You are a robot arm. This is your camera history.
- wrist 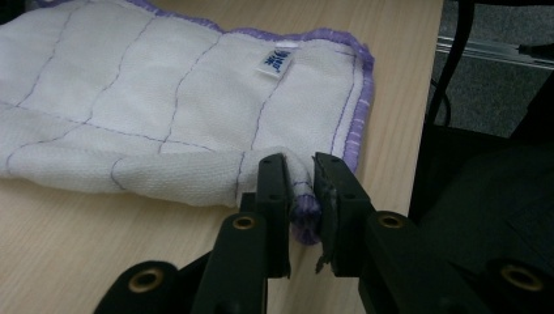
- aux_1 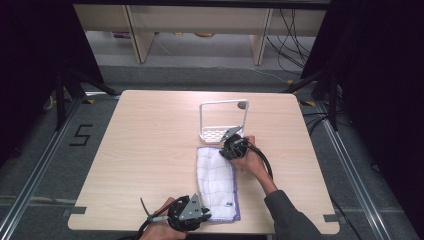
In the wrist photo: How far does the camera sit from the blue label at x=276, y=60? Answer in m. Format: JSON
{"result_m": 0.149}

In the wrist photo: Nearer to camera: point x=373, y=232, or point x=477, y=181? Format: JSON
{"result": "point x=373, y=232"}

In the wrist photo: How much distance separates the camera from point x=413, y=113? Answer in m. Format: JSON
{"result_m": 0.141}

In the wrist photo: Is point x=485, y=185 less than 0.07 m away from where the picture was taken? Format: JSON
{"result": false}

